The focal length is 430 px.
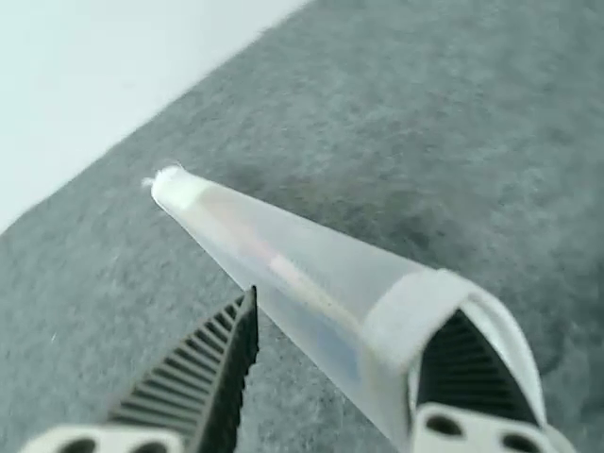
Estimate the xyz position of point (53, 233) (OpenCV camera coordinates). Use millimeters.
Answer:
(-253, 5, 434)

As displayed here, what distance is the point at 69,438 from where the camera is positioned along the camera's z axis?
0.071m

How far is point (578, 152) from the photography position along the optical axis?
0.998ft

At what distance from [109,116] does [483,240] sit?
0.394m

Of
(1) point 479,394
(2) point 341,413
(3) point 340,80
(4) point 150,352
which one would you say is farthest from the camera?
(3) point 340,80

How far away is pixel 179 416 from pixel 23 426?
37.2cm

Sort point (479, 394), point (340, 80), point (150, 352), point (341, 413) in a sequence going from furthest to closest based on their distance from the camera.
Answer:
point (340, 80) → point (150, 352) → point (341, 413) → point (479, 394)

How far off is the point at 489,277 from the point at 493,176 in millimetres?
79

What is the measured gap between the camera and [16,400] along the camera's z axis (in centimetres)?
36.7

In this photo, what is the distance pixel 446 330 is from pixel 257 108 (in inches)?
14.09

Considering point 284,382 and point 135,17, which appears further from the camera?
point 135,17

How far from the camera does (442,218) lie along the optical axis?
1.025 ft

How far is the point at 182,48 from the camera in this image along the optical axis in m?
0.451

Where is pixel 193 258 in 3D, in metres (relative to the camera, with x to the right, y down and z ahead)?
(-0.095, 0.026, 0.370)

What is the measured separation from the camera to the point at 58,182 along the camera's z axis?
1.587ft

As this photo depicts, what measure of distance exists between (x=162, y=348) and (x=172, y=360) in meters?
0.274

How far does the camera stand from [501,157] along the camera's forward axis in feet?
1.053

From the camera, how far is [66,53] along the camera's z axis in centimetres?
39.3

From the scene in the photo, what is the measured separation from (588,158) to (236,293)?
0.277m

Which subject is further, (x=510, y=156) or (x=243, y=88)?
(x=243, y=88)

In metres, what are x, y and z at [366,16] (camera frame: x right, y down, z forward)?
(0.064, -0.211, 0.426)

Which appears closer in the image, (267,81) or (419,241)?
(419,241)

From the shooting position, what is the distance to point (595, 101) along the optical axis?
317 mm
